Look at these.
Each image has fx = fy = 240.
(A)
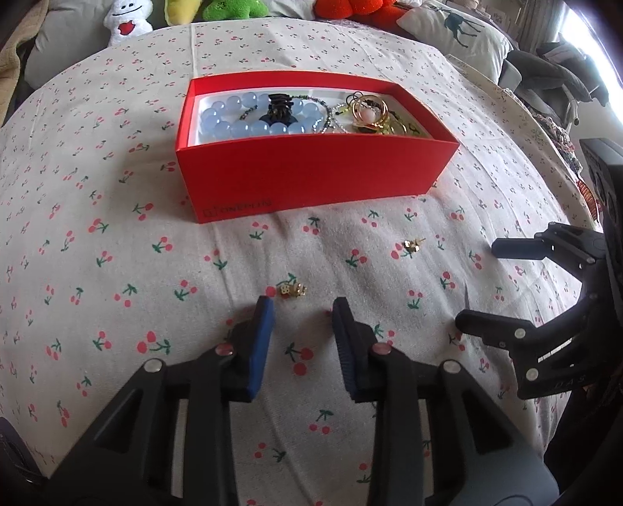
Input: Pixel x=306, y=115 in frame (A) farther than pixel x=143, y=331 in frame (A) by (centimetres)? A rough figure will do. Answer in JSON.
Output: {"value_cm": 5}
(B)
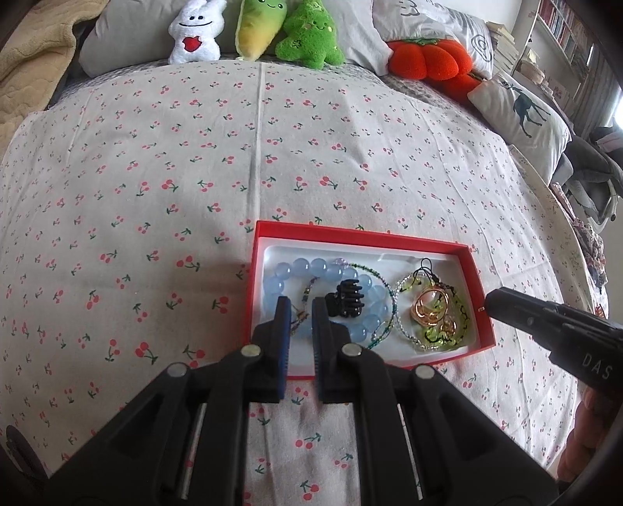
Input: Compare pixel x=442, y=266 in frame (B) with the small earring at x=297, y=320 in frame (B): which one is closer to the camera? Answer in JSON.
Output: {"value": "small earring at x=297, y=320 in frame (B)"}
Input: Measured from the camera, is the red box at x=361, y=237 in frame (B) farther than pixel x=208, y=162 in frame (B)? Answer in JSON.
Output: {"value": false}
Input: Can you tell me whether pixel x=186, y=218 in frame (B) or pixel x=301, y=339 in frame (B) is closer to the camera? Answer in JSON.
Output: {"value": "pixel x=301, y=339 in frame (B)"}
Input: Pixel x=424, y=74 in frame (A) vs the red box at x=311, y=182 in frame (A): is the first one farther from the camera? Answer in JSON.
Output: {"value": true}
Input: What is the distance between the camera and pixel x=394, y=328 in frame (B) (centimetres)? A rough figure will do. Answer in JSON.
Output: {"value_cm": 14}
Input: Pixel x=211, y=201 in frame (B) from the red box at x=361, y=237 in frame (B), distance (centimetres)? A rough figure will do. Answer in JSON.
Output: {"value_cm": 13}
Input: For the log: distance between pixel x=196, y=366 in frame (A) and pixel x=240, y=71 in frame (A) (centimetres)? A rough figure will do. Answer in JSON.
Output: {"value_cm": 29}
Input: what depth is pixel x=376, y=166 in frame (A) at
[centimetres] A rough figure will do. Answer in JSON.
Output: {"value_cm": 13}
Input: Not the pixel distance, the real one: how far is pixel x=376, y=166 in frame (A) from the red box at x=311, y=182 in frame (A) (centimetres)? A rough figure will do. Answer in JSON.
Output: {"value_cm": 4}
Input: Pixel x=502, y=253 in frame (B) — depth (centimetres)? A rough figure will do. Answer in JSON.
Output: {"value_cm": 25}
